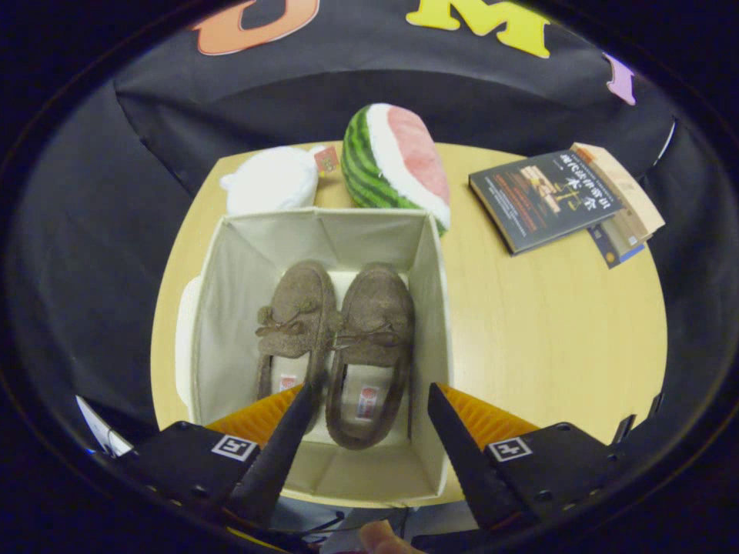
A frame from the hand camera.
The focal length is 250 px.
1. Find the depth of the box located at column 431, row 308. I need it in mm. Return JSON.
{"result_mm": 187}
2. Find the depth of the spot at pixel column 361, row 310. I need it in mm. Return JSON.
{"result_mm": 242}
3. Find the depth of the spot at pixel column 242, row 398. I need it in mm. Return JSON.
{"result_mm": 198}
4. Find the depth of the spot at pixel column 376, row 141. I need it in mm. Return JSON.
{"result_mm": 274}
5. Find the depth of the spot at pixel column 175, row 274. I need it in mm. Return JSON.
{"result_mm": 360}
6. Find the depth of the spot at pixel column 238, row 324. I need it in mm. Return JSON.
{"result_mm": 217}
